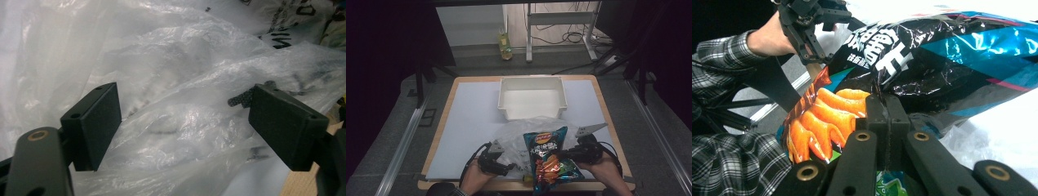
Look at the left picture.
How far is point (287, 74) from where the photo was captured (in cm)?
11.4

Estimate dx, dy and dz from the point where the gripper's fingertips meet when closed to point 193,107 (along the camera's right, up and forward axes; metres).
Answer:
(0.004, 0.001, 0.007)

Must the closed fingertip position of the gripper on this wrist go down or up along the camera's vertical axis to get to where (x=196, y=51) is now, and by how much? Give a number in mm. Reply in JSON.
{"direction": "up", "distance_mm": 39}

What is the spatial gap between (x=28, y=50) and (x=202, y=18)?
0.388 ft

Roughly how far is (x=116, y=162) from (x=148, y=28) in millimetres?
93

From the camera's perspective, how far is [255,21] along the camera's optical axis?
5.75 inches

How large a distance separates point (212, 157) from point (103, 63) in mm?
96

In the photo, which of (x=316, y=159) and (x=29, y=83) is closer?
(x=316, y=159)

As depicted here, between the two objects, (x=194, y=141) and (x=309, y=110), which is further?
(x=194, y=141)

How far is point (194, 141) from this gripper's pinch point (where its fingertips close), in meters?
0.022

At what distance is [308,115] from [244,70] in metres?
0.049

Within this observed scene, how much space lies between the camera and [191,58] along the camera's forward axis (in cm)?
12.4

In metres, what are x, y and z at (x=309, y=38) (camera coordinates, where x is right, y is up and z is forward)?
(0.110, 0.048, 0.142)

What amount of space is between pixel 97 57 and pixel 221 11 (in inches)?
4.07

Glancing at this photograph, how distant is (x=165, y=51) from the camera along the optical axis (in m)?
0.123

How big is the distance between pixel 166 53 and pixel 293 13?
0.370 ft

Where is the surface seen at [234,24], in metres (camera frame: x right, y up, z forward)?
(0.048, 0.057, 0.136)

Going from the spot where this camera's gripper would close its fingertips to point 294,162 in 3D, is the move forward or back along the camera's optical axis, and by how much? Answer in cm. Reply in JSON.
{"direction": "back", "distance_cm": 3.8}

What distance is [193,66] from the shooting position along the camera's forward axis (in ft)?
0.410

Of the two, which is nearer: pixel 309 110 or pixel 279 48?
pixel 309 110

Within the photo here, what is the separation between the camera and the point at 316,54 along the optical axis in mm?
117

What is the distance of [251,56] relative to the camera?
120 millimetres

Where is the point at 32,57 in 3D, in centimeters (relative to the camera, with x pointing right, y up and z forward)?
(-9.1, 2.6, 11.3)

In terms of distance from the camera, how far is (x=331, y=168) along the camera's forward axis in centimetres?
6.3

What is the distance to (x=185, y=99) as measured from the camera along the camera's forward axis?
120mm
